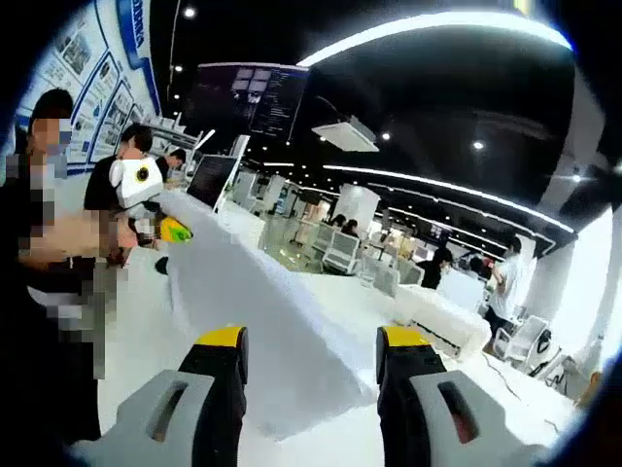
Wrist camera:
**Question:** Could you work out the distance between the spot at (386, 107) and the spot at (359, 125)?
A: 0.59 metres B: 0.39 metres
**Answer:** A

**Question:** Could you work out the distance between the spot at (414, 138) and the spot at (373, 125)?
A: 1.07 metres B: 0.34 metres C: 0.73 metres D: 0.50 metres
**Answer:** C

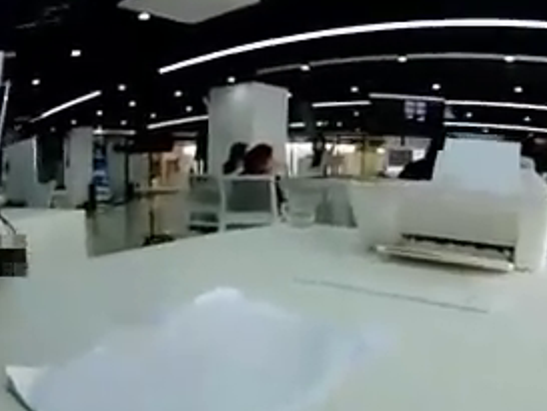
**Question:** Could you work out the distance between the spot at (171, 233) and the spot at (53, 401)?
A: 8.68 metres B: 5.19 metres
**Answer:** B

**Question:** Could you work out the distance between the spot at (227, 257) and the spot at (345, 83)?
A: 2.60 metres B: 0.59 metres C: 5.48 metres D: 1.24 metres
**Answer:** C

